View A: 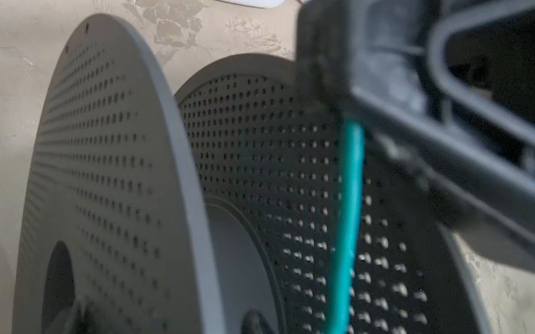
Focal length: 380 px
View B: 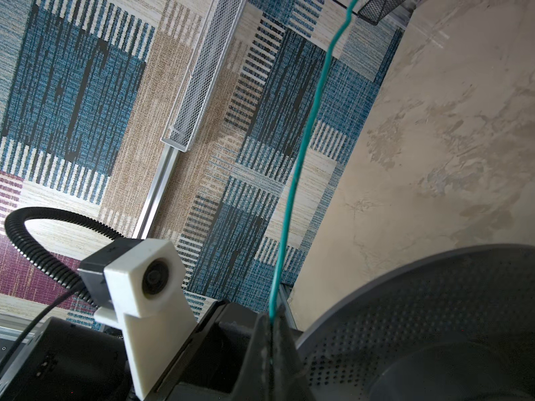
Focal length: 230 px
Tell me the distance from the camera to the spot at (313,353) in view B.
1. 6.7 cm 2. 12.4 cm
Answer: 2. 12.4 cm
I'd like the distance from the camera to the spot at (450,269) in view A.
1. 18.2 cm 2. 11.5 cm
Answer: 2. 11.5 cm
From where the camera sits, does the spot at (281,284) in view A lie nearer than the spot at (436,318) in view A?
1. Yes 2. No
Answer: 2. No
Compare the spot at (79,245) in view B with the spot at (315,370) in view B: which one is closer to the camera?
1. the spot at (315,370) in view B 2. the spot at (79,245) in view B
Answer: 1. the spot at (315,370) in view B
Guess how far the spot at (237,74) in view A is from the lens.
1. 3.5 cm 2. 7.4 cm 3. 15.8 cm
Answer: 3. 15.8 cm
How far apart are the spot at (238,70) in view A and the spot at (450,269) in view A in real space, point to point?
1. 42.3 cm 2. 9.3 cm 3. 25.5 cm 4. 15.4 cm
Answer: 2. 9.3 cm
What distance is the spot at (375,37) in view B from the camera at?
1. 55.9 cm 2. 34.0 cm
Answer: 1. 55.9 cm
